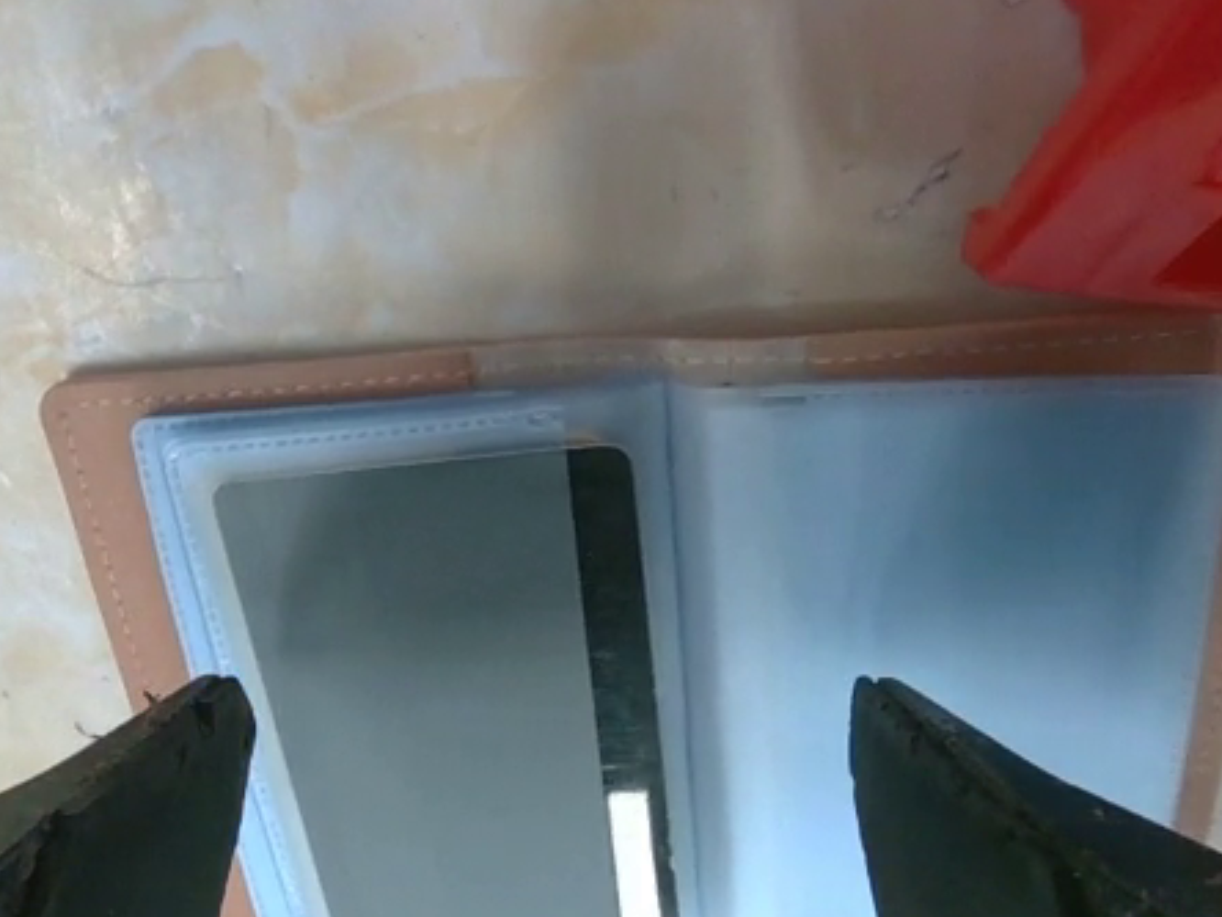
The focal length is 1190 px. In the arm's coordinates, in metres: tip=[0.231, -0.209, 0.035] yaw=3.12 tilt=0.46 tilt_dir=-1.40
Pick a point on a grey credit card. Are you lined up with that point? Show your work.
Grey credit card: pixel (441, 582)
Going straight down, the gripper lands at: (559, 632)
Offset right in the image ≈ -0.016 m
Offset up in the image ≈ 0.008 m
Image right, in the arm's axes = (cos(yaw), sin(yaw)) = (cos(3.12), sin(3.12)) = (-1.000, 0.022)
Image up, in the arm's axes = (-sin(yaw), cos(yaw)) = (-0.022, -1.000)
Move = offset right × image right + offset up × image up = -0.016 × (-1.000, 0.022) + 0.008 × (-0.022, -1.000) = (0.016, -0.008) m
Goal = tip + move = (0.231, -0.209) + (0.016, -0.008) = (0.247, -0.217) m
Distance to move = √(0.016² + (-0.008)²) = 0.018 m
Lined up (within 0.02 m)? 0.018 < 0.02, so yes
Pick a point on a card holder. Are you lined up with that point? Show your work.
Card holder: pixel (950, 535)
Going straight down, the gripper lands at: (559, 632)
Offset right in the image ≈ 0.053 m
Offset up in the image ≈ 0.016 m
Image right, in the arm's axes = (cos(yaw), sin(yaw)) = (cos(3.12), sin(3.12)) = (-1.000, 0.022)
Image up, in the arm's axes = (-sin(yaw), cos(yaw)) = (-0.022, -1.000)
Move = offset right × image right + offset up × image up = 0.053 × (-1.000, 0.022) + 0.016 × (-0.022, -1.000) = (-0.053, -0.015) m
Goal = tip + move = (0.231, -0.209) + (-0.053, -0.015) = (0.178, -0.224) m
Distance to move = √((-0.053)² + (-0.015)²) = 0.055 m
Lined up (within 0.02 m)? 0.055 ≥ 0.02, so no
